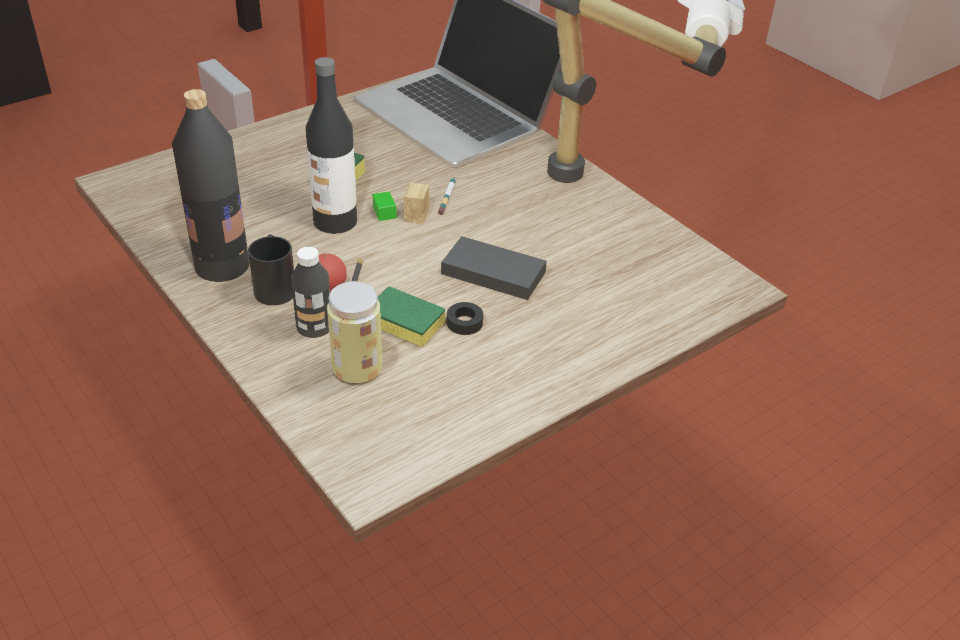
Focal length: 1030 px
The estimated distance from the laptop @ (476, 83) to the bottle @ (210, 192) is 0.77 metres.
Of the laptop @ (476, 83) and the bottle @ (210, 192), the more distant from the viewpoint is the laptop.
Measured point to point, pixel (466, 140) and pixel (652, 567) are 1.03 metres apart.
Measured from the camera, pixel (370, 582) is 2.22 metres away.
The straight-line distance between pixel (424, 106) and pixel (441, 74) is 0.14 metres.
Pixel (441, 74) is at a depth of 2.19 metres.
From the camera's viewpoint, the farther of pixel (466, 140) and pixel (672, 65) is pixel (672, 65).
